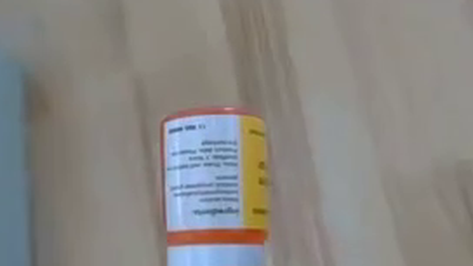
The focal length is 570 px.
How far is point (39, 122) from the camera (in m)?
0.286
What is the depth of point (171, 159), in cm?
10.0
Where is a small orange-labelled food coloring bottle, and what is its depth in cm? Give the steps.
Position in the image: (216, 178)
Opposite edges: (167, 251), (266, 246)
Size in the image = √((266 − 167)² + (251 − 246)²) = 99 px
True size ≈ 1.7 cm
Distance = focal length × true size / size in the image = 570 × 1.7 / 99 = 9.8 cm
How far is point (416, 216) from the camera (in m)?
0.209
